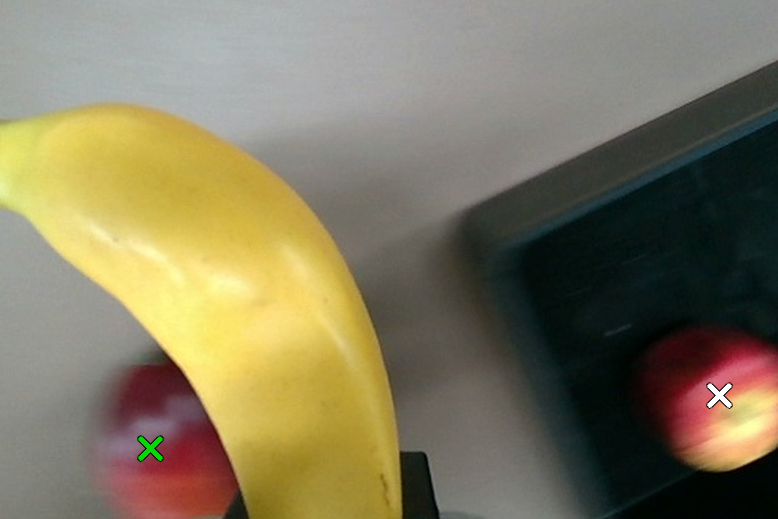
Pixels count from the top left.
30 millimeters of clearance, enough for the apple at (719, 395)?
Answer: nope
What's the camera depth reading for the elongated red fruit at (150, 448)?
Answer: about 277 millimeters
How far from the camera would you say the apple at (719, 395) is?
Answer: about 309 millimeters
